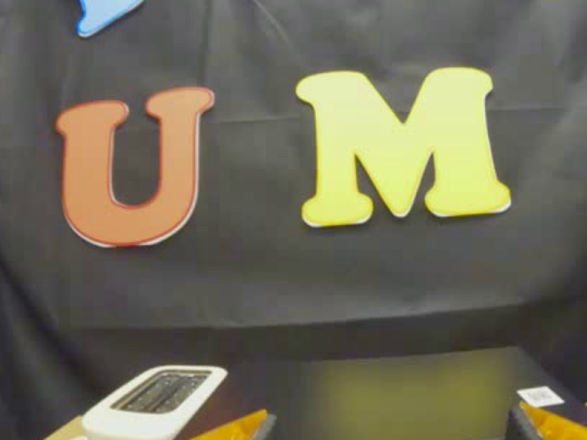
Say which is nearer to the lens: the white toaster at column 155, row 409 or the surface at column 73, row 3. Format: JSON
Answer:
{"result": "white toaster at column 155, row 409"}
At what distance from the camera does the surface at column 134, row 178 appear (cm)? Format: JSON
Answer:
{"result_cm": 78.4}
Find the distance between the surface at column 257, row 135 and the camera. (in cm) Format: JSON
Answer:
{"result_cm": 78.5}
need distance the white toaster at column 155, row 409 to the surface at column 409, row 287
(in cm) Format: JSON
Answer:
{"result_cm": 43.3}
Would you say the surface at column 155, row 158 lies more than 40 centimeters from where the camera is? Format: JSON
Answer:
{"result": true}
